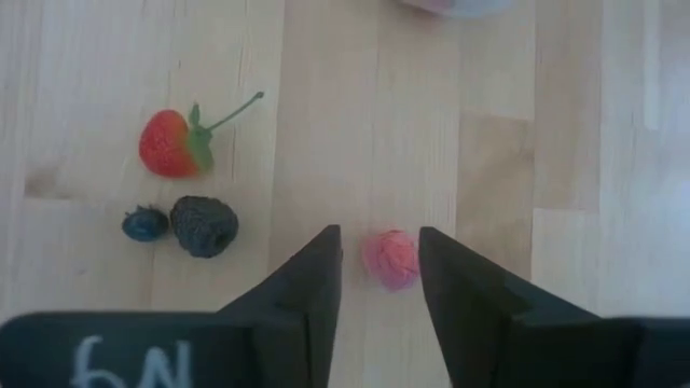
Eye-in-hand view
**Question:** Suppose the photo fades out column by column, beginning on the right. Is the blackberry gone before the middle of the picture?
**Answer:** no

**Question:** To slide the blackberry to the nearest side edge of the photo, which way should it move, right or left?
**Answer:** left

